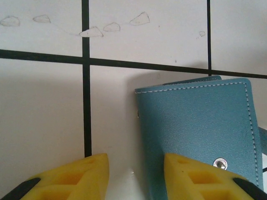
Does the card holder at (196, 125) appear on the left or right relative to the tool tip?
Right, judging by the image.
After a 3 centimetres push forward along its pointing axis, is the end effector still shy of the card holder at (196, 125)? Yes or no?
No.
